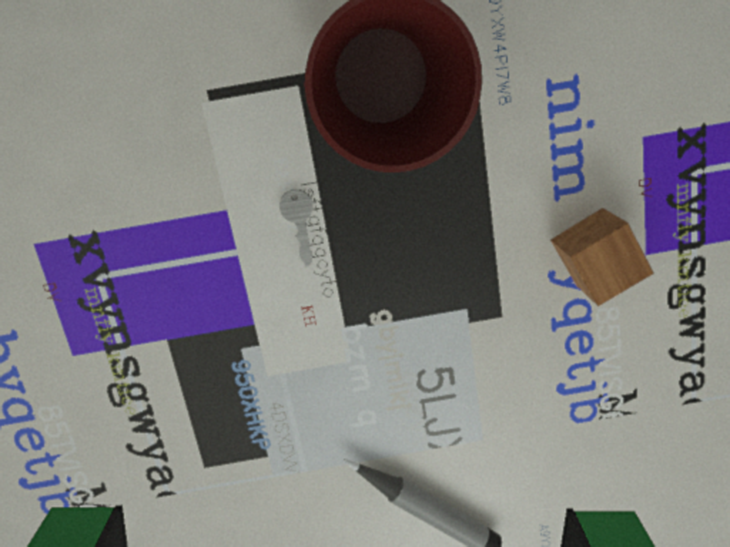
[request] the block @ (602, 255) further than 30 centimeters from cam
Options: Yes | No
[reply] Yes
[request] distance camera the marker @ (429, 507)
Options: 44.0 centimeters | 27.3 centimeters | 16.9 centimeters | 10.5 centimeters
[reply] 44.0 centimeters
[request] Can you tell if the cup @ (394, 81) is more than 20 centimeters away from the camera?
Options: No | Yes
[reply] Yes
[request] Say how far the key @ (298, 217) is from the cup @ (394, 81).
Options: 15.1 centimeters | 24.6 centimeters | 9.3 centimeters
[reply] 9.3 centimeters
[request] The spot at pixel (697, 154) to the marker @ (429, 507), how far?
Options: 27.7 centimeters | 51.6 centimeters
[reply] 27.7 centimeters
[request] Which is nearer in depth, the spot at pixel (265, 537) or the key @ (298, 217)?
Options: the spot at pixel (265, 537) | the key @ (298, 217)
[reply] the key @ (298, 217)
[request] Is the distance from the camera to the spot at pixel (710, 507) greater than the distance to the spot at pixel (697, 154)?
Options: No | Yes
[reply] Yes
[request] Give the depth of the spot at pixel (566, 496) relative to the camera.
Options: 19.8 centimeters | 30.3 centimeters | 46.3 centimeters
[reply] 46.3 centimeters
